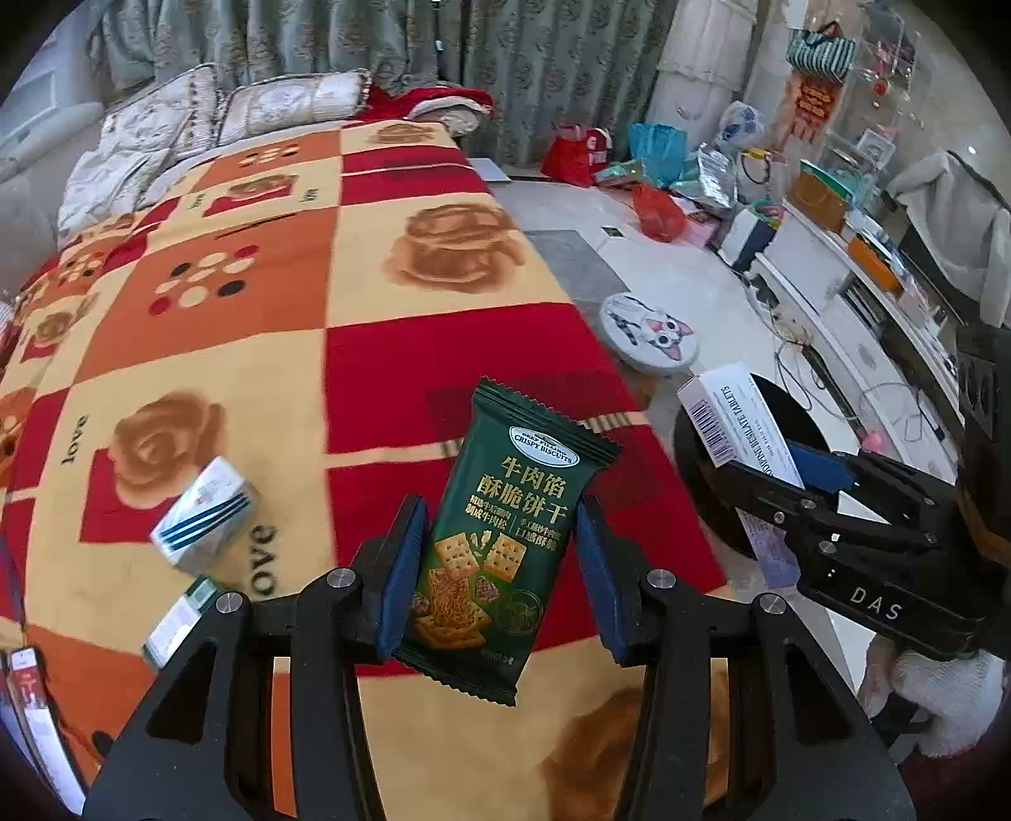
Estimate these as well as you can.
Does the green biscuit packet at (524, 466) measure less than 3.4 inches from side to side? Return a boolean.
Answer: true
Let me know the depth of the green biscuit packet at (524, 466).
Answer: 0.108 metres.
